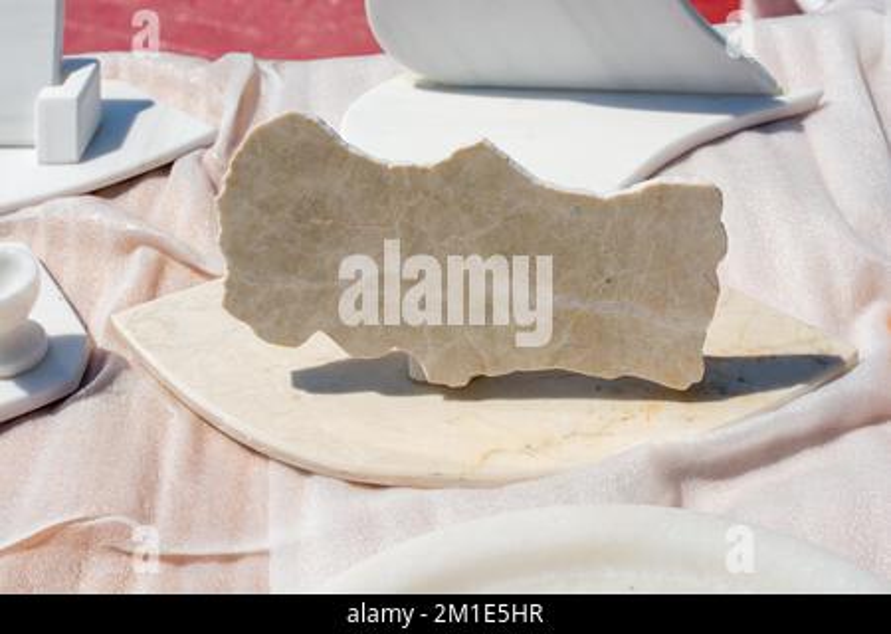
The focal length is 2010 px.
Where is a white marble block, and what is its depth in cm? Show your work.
Position in the image: (70, 113)
Edge pixels: (52, 163), (86, 60)
Apparent span = √((86 - 52)² + (163 - 60)²) = 108 px
Actual span ≈ 5.1 cm
Depth = focal length · actual span / apparent span = 2010 · 5.1 / 108 = 94.9 cm
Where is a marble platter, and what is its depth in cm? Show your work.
Position in the image: (470, 419)
Edge pixels: (137, 353), (844, 371)
Apparent span = √((844 - 137)² + (371 - 353)²) = 707 px
Actual span ≈ 26.5 cm
Depth = focal length · actual span / apparent span = 2010 · 26.5 / 707 = 75.3 cm
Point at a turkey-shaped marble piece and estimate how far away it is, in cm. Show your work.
Position in the image: (466, 262)
Edge pixels: (224, 226), (715, 298)
Apparent span = √((715 - 224)² + (298 - 226)²) = 496 px
Actual span ≈ 18.2 cm
Depth = focal length · actual span / apparent span = 2010 · 18.2 / 496 = 73.8 cm
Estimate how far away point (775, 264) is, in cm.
84.3
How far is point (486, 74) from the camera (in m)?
0.98
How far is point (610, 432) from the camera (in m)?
0.73
